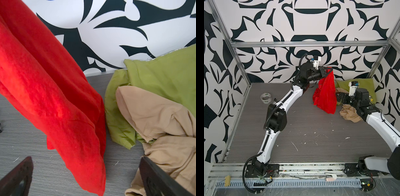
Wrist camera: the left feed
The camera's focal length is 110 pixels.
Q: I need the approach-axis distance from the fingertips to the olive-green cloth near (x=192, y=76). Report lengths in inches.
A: 8.9 inches
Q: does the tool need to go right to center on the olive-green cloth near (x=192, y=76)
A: yes
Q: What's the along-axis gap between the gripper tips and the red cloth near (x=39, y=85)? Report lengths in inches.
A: 1.6 inches
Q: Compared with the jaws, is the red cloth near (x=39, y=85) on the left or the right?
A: left
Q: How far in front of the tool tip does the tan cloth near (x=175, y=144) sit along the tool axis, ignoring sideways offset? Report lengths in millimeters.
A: 88 millimeters
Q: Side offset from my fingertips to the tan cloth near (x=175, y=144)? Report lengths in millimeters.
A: right by 171 millimeters
